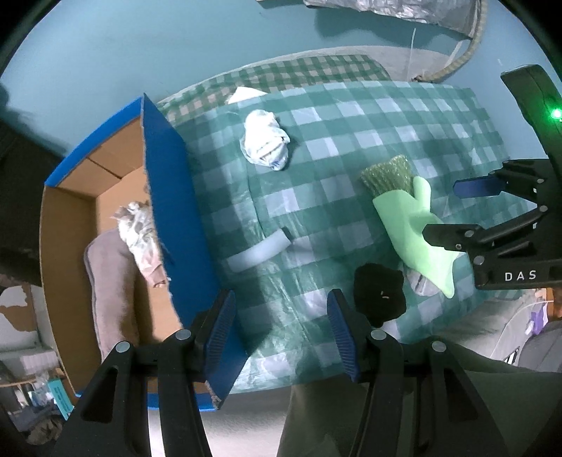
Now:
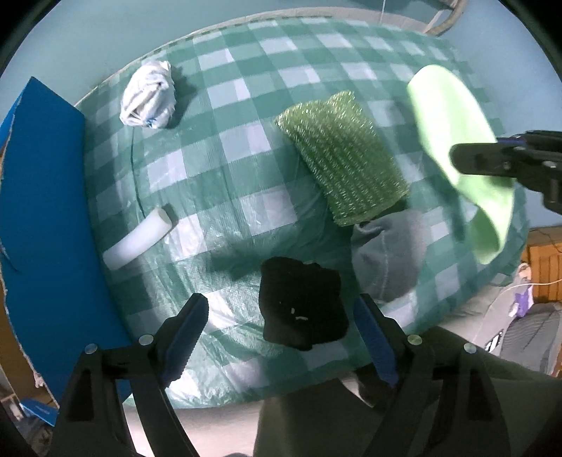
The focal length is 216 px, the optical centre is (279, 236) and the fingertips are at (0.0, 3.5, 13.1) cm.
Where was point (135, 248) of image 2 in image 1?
[261, 256]
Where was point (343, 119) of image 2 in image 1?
[400, 177]
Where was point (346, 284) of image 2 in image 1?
[405, 284]
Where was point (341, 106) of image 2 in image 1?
[399, 167]
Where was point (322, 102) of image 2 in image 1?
[387, 164]
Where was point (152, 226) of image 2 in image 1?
[277, 241]
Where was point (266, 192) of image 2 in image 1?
[353, 224]
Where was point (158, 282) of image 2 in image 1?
[273, 283]
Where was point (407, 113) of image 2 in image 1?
[439, 167]
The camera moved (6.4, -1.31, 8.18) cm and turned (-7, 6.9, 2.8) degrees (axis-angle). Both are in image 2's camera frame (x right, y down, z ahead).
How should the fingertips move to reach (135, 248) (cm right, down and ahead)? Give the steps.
Same point in image 1: (261, 256)
Lens distortion: too large to triangulate
Depth by eye ≈ 13.9 cm
Right of the camera ≈ -11.1 cm
Down from the camera ≈ 0.9 cm
Offset = (right, down, depth) - fingertips = (-11.1, 0.9, 13.9) - (0.0, 3.5, 13.1) = (-11.1, -2.6, 0.8) cm
Is that point where the fingertips would close? no
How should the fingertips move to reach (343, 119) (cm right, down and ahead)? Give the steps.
Same point in image 1: (400, 177)
Lens distortion: noticeable, but triangulation still works here
Without the rotation = (400, 177) rotated by (7, -6.9, -2.8) degrees = (369, 147)
Parallax in y = 147 - 119 = 28 px
Pixels from centre = 147 - 236 = -89 px
Depth = (focal length · move down - pixels from centre · move ahead) / parallax = (216 · (-1.31) - (-89) · 8.18) / 28 = (-282.96 - (-728.02)) / 28 = 445.06 / 28 = 15.9 cm
Right of the camera ≈ 5.5 cm
Down from the camera ≈ -10.0 cm
Offset = (right, down, depth) - fingertips = (5.5, -10.0, 15.9) - (0.0, 3.5, 13.1) = (5.5, -13.5, 2.8) cm
Is that point where the fingertips would close? no
